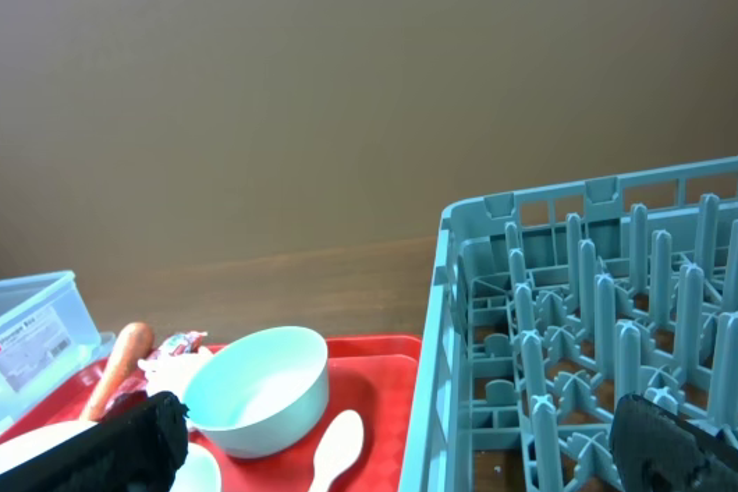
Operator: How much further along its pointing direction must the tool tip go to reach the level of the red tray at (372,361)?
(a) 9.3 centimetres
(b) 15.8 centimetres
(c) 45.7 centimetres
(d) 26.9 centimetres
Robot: (d) 26.9 centimetres
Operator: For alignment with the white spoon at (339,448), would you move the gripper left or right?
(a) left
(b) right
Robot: (a) left
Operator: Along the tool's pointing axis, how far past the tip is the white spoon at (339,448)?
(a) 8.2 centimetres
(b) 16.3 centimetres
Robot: (b) 16.3 centimetres
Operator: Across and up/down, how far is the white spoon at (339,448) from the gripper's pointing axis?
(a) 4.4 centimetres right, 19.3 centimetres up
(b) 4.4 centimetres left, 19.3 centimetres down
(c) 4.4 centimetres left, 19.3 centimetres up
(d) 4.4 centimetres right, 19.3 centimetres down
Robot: (b) 4.4 centimetres left, 19.3 centimetres down
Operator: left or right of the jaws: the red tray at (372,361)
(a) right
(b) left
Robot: (b) left
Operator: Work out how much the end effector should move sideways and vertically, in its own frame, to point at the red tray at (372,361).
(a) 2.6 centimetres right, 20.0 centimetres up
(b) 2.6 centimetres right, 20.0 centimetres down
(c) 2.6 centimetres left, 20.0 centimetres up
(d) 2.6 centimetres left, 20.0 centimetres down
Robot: (d) 2.6 centimetres left, 20.0 centimetres down
